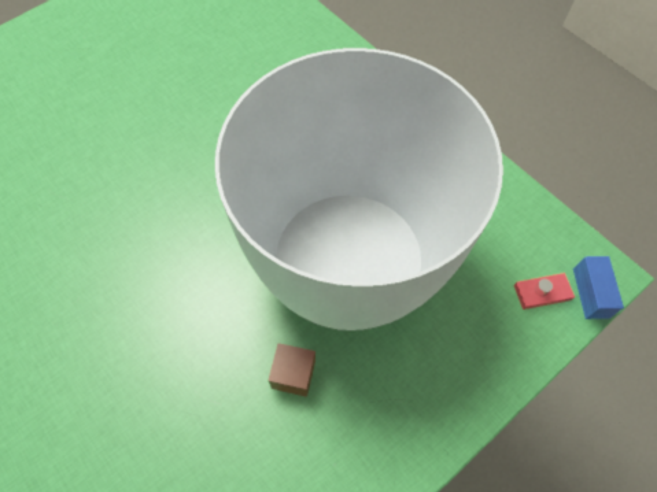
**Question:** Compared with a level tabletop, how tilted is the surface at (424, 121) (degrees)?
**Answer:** 85 deg

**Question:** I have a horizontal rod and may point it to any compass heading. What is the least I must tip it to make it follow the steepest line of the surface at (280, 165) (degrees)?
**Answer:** 79 deg

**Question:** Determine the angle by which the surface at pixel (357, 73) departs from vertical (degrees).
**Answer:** 1 deg

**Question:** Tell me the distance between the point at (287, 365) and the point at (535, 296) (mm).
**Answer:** 301mm

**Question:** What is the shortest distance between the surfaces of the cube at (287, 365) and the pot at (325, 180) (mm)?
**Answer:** 28mm

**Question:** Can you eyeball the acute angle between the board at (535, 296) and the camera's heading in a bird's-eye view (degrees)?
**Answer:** 78 deg

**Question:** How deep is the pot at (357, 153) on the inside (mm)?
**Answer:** 215mm

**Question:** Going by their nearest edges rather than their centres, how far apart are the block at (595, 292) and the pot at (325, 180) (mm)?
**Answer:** 164mm

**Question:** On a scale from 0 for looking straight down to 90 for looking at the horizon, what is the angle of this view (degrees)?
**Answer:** 26 deg

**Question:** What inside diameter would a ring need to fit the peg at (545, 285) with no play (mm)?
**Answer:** 16mm

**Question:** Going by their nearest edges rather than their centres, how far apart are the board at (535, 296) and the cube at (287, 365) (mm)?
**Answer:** 251mm

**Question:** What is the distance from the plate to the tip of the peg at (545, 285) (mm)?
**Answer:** 16mm

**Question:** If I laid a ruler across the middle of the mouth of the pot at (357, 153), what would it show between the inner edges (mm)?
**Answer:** 246mm

